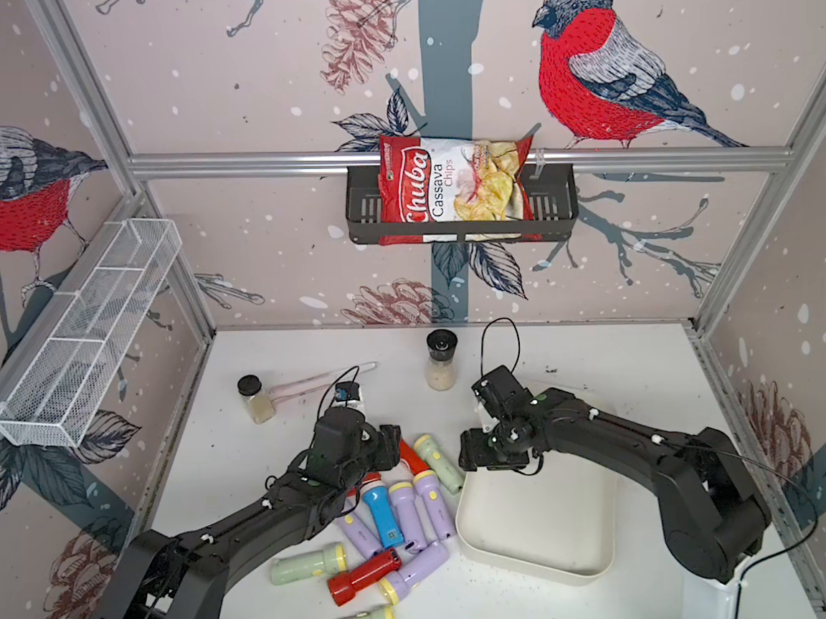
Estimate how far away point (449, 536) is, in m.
0.888
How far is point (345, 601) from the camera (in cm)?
81.9
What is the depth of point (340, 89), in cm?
88.4
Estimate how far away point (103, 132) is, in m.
0.883
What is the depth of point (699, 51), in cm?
84.3
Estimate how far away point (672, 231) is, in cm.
109.7
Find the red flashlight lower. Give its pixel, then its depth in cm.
(343, 588), 81.7 cm
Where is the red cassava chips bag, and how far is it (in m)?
(421, 178), 0.886 m
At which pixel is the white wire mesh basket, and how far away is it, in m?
(100, 307), 0.836 m
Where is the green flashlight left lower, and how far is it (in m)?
(333, 557), 0.847 m
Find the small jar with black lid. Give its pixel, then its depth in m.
(260, 404), 1.019 m
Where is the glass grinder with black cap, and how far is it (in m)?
(440, 343), 1.049 m
